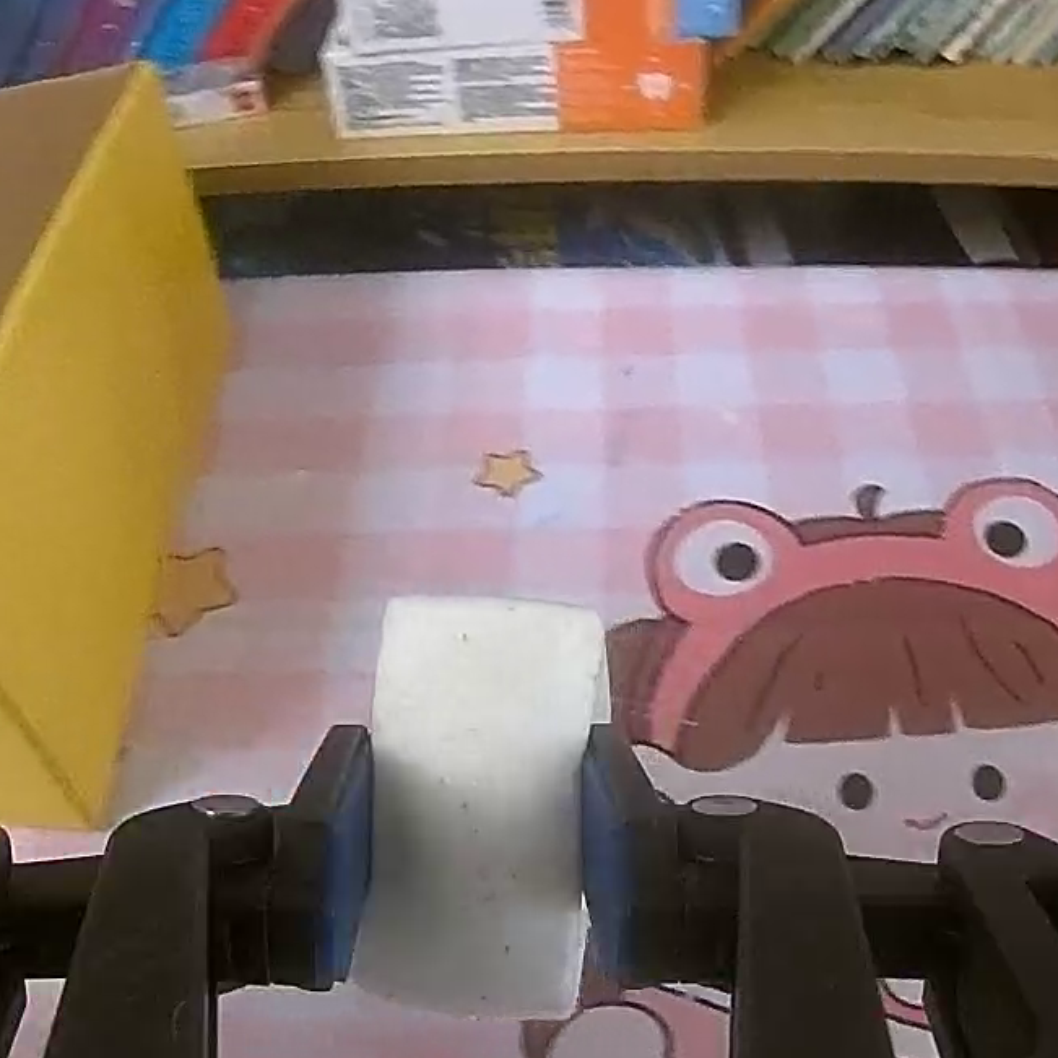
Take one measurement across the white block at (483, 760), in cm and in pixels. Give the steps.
Actual size ≈ 5.1 cm
Opposite edges: (462, 1015), (497, 599)
Apparent size = √((497 − 462)² + (1015 − 599)²) = 417 px
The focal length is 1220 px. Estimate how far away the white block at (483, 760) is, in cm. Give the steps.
Depth = focal length × actual size ÷ apparent size = 1220 × 5.1 ÷ 417 = 14.9 cm
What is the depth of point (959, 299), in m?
0.427
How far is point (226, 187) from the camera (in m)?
0.474
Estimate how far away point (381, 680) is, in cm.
14.6
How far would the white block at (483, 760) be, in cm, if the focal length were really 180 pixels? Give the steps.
Depth = focal length × actual size ÷ apparent size = 180 × 5.1 ÷ 417 = 2.2 cm
